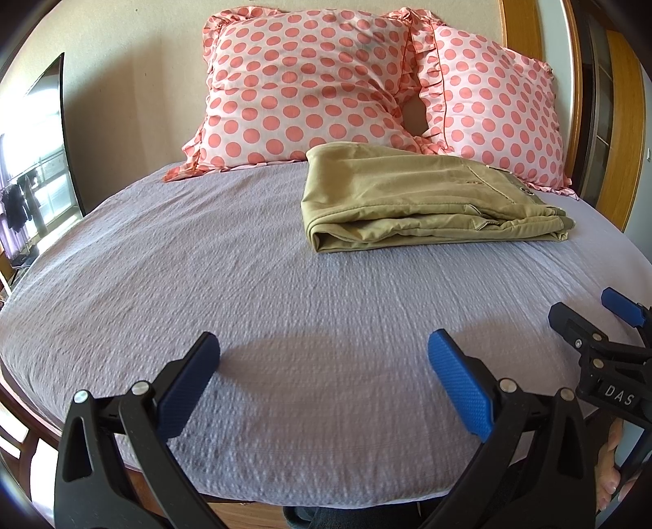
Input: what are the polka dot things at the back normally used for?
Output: resting your head on
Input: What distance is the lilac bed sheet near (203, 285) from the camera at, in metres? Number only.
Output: 0.154
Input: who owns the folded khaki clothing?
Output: Can't tell from the photo who it belongs to.
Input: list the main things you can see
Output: two polka dot pillows, folded khaki garment, bed with sheet, black gripper arms with blue pads
